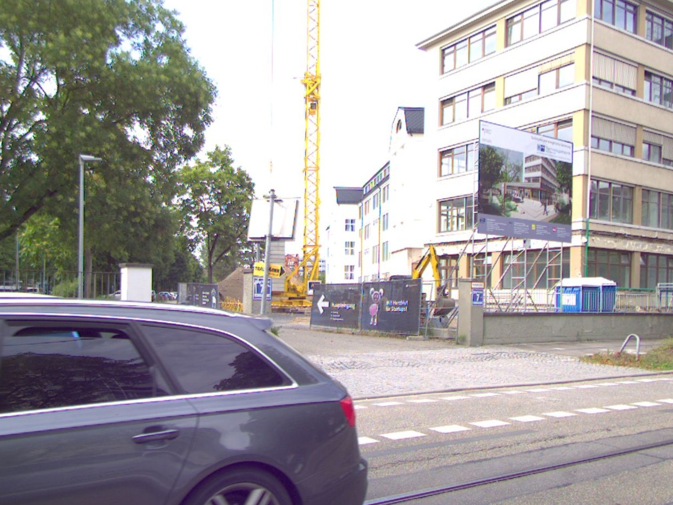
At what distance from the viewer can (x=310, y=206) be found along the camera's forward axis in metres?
42.9

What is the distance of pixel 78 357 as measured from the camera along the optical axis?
2.68m

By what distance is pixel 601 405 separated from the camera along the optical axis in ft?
27.8

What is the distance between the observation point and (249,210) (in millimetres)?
9754

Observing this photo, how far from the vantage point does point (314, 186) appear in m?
43.1

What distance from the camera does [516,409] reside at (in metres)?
8.04

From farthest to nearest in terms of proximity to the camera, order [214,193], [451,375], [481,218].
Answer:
[214,193], [481,218], [451,375]

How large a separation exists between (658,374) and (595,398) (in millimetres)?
4626

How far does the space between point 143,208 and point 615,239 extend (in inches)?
1293

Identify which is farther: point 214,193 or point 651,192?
point 651,192

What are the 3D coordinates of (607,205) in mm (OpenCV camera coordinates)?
(17048, -2772, 40147)

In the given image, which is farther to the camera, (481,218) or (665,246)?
(665,246)

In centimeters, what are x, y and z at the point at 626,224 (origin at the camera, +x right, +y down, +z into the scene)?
(1863, -165, 4105)

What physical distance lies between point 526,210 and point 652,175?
88.0 ft

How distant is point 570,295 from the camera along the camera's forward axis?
2398 centimetres

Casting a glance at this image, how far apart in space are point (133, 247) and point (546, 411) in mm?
15877

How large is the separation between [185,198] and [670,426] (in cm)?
4002

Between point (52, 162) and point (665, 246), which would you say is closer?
point (52, 162)

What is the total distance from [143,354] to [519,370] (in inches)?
458

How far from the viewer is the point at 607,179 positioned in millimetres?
40324

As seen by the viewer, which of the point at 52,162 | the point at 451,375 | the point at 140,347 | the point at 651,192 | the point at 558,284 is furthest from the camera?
the point at 651,192

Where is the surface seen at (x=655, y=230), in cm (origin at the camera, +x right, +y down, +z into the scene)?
(2155, -133, 4332)

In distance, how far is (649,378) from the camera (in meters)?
12.1
